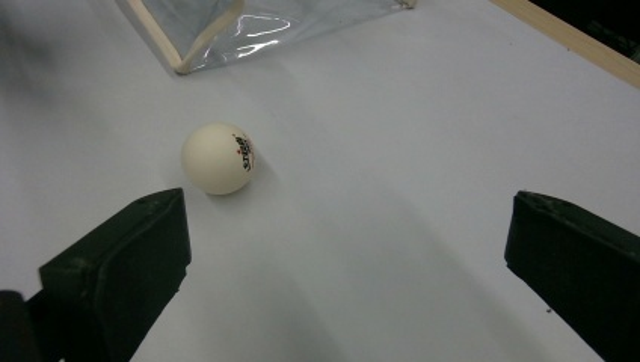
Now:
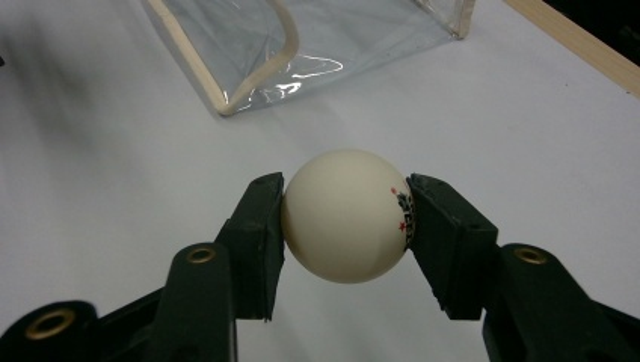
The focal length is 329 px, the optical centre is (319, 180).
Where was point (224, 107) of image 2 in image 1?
[178, 65]
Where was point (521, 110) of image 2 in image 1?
[466, 66]
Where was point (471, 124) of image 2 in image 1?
[418, 77]
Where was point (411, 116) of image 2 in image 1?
[360, 72]
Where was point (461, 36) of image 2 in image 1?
[410, 6]
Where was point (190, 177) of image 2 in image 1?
[146, 125]
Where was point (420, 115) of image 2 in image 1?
[368, 71]
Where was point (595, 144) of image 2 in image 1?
[535, 92]
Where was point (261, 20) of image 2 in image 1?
out of view
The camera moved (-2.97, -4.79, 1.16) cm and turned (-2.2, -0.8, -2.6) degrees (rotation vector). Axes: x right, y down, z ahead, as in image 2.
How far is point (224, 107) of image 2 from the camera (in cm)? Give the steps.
Same point in image 1: (178, 65)
Lens distortion: small
Without the rotation = (178, 65) rotated by (2.2, 0.8, 2.6) degrees = (187, 45)
Parallax in y = 45 - 107 = -62 px
Pixels from centre = 45 - 180 = -135 px
Depth = (focal length × move down - pixels from centre × move ahead) / parallax = (329 × (-4.79) - (-135) × 1.16) / (-62) = (-1575.91 - (-156.6)) / (-62) = -1419.31 / (-62) = 22.9 cm
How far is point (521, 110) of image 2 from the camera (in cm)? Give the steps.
Same point in image 1: (466, 66)
Lens distortion: small
Without the rotation = (466, 66) rotated by (2.2, 0.8, 2.6) degrees = (479, 58)
Parallax in y = 58 - 110 = -52 px
Pixels from centre = 58 - 180 = -122 px
Depth = (focal length × move down - pixels from centre × move ahead) / parallax = (329 × (-4.79) - (-122) × 1.16) / (-52) = (-1575.91 - (-141.52)) / (-52) = -1434.39 / (-52) = 27.6 cm
